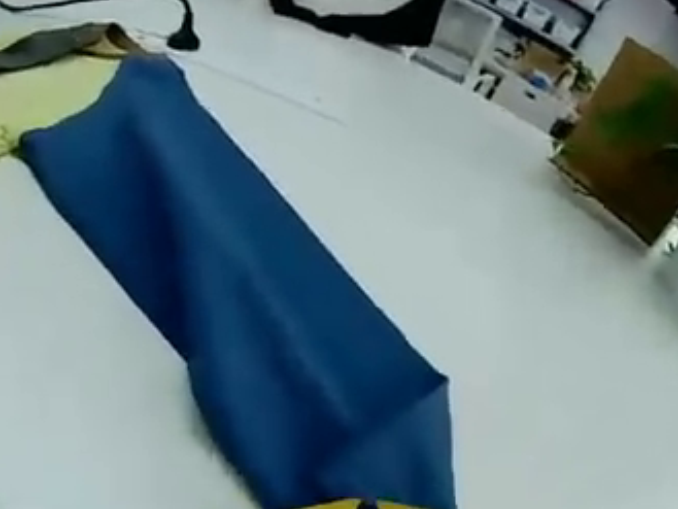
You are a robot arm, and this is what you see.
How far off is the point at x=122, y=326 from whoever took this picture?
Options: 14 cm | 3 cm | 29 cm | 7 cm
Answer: 14 cm
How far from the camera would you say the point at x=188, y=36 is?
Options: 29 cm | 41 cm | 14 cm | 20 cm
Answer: 41 cm
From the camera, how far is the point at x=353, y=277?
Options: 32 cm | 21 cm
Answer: 21 cm
